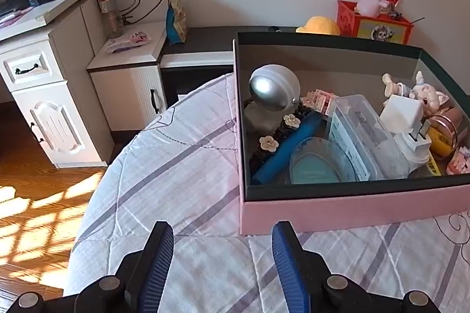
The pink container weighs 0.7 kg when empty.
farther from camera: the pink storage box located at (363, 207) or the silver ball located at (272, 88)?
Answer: the silver ball
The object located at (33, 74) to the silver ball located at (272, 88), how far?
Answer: 96.5 centimetres
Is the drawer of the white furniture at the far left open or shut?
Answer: It is shut
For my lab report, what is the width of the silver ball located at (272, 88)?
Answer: 4.6 centimetres
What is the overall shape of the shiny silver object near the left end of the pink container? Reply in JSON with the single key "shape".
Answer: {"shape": "round"}
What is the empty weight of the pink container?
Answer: 0.7 kg
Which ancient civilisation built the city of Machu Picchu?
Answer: The Inca
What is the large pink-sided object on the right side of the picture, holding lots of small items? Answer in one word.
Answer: Box
